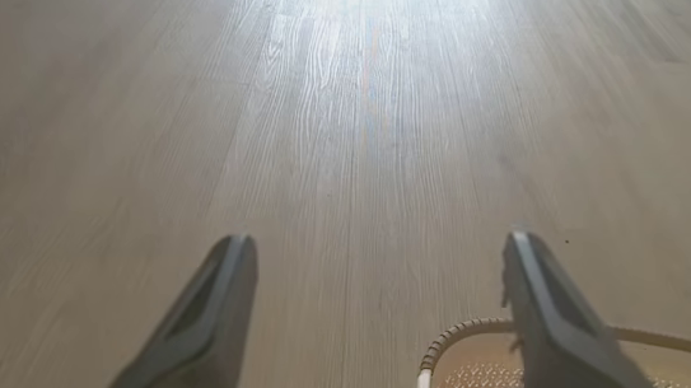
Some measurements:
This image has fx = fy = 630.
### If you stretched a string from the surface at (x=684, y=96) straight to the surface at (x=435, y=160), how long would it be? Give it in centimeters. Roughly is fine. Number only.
60

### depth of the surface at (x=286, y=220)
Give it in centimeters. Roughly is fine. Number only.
81

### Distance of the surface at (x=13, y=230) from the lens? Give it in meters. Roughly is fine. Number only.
0.76

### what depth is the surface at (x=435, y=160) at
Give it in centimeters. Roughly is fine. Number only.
93

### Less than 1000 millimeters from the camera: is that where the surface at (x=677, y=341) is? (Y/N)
Y

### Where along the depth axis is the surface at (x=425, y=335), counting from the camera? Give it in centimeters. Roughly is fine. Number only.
68

